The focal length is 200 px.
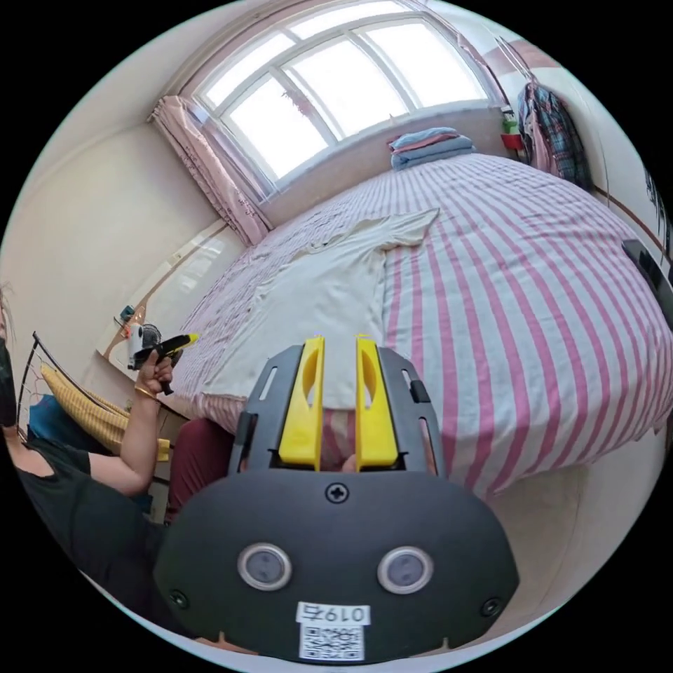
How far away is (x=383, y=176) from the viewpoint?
1.38m

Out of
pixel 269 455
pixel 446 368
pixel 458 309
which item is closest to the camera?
pixel 269 455

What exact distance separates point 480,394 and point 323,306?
0.39 metres

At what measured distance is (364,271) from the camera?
1.562 ft

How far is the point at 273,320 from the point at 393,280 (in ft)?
1.23

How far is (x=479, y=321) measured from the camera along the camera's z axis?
237 mm

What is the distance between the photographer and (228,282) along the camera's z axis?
1.62 metres

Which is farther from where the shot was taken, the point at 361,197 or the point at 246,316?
the point at 361,197

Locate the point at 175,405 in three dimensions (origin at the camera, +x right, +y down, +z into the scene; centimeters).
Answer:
(-89.3, 34.9, 82.4)

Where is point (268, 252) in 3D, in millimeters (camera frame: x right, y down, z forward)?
(-587, -757, 1503)

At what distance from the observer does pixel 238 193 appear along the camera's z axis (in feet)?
6.06

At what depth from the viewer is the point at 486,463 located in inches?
6.17

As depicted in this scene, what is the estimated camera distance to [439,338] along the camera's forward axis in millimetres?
256

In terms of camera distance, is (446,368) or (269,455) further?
(446,368)

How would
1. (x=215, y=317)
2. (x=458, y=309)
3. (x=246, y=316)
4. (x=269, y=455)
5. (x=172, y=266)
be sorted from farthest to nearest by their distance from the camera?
(x=172, y=266)
(x=215, y=317)
(x=246, y=316)
(x=458, y=309)
(x=269, y=455)

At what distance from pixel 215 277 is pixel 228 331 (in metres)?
1.70

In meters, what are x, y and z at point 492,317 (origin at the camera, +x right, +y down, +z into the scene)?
(0.219, -0.034, 0.228)

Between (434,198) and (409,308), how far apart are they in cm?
60.5

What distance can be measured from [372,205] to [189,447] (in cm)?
126.2

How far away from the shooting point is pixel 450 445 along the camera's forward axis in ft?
0.59

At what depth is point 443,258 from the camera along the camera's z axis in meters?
0.35

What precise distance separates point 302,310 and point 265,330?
0.473ft

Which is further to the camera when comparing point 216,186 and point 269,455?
point 216,186
